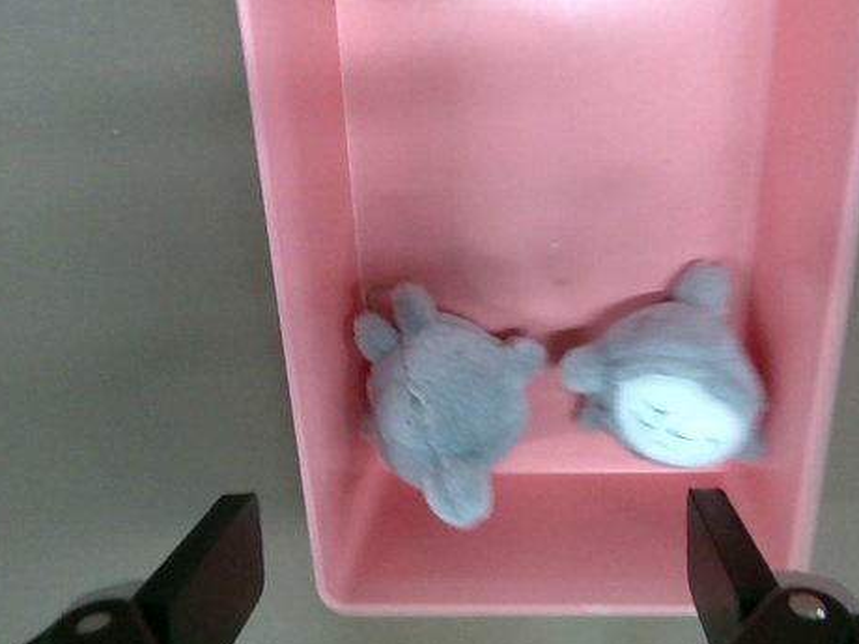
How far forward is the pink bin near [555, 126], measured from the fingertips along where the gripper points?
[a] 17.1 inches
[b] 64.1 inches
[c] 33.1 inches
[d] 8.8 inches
d
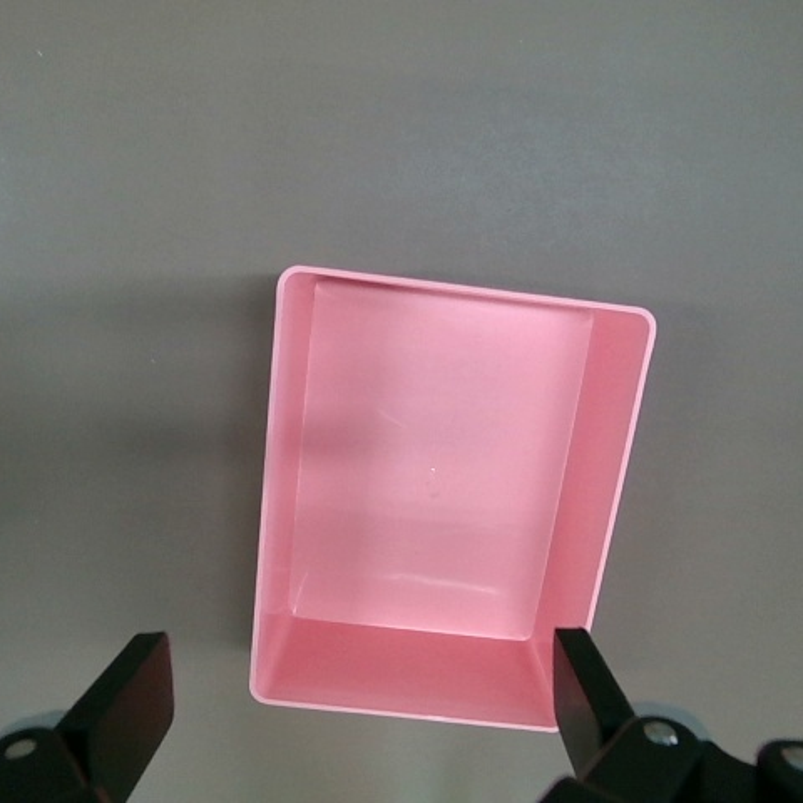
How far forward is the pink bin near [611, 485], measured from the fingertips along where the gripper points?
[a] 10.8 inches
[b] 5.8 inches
a
